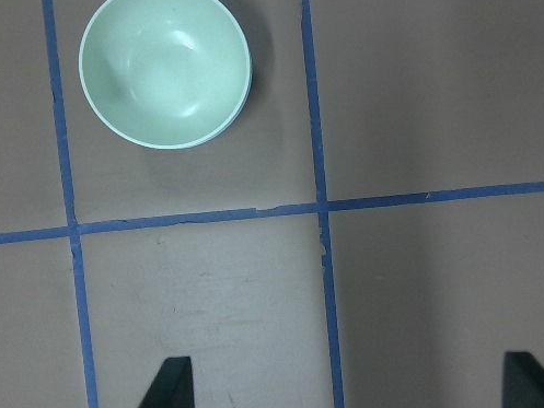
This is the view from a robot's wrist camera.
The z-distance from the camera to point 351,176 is 48.5 centimeters.
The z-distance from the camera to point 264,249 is 49.7 centimeters.
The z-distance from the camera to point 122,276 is 50.8 centimeters.
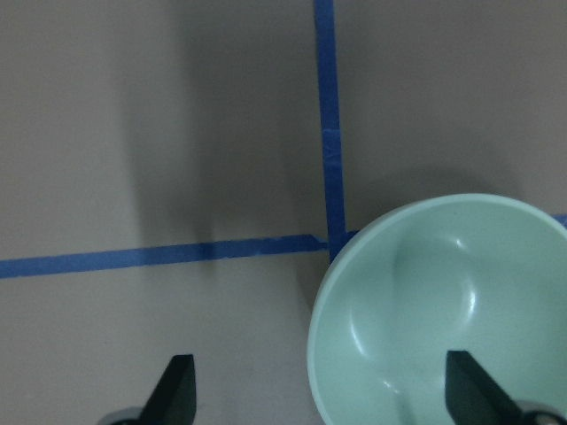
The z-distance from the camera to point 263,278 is 22.3 centimeters.
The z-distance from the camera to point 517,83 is 21.8 centimeters.
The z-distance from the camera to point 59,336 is 21.9 centimeters.
